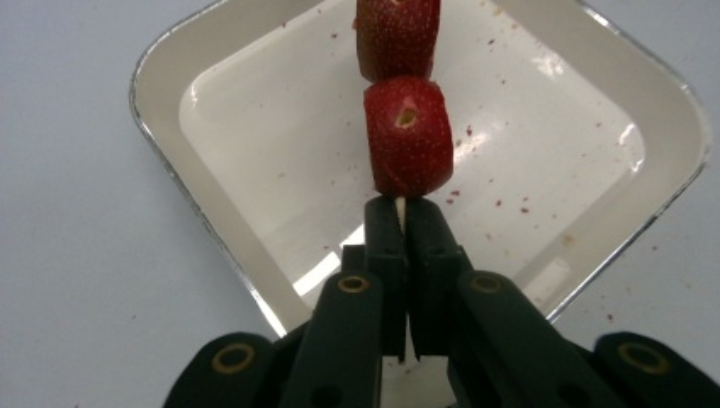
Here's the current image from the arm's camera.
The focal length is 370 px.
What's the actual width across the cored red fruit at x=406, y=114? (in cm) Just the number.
2.0
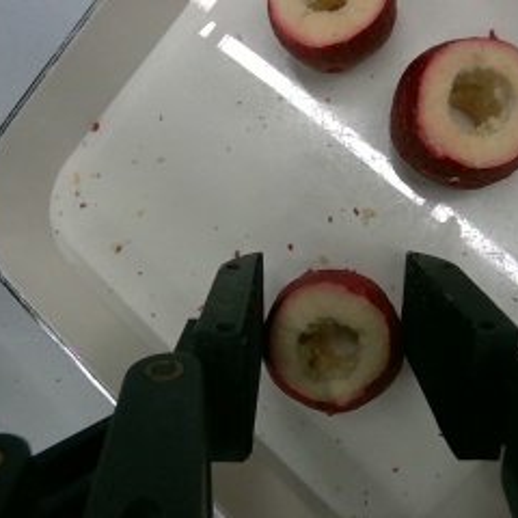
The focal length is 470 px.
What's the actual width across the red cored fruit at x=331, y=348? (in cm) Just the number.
2.4
